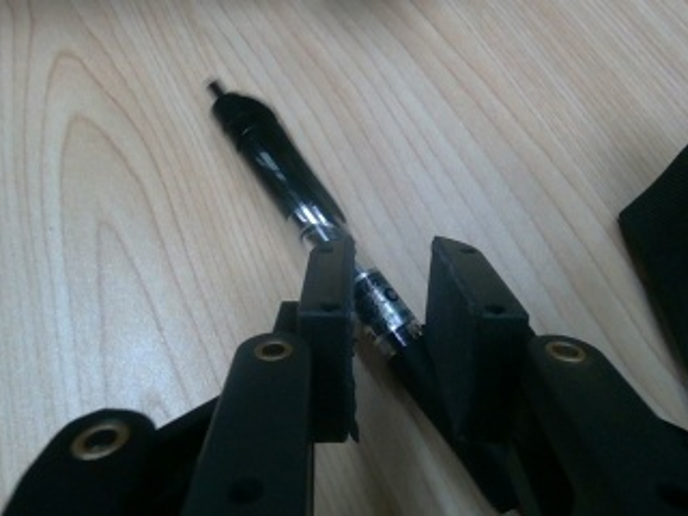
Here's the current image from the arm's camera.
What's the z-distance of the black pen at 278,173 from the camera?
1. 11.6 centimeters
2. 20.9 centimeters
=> 1. 11.6 centimeters
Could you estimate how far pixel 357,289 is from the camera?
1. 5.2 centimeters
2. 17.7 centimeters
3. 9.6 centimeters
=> 3. 9.6 centimeters
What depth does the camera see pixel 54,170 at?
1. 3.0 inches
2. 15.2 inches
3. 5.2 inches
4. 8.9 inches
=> 3. 5.2 inches
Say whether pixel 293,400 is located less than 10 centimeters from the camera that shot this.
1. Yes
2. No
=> 1. Yes
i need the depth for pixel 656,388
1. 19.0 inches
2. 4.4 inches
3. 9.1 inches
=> 2. 4.4 inches
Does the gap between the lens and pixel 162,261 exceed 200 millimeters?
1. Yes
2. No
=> 2. No
